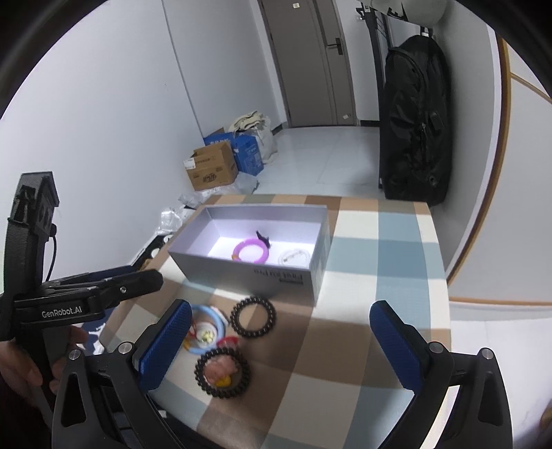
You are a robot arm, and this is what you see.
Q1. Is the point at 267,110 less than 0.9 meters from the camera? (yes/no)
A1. No.

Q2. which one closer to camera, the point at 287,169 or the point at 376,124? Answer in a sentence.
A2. It's the point at 287,169.

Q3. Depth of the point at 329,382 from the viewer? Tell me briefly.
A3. Around 0.15 meters.

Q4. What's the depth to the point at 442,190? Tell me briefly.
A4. 0.39 meters, roughly.

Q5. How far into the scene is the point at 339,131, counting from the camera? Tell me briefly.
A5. Around 2.00 meters.

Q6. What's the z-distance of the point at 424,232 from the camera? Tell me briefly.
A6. 0.25 meters from the camera.

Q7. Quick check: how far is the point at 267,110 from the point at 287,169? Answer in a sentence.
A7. My estimate is 1.10 meters.

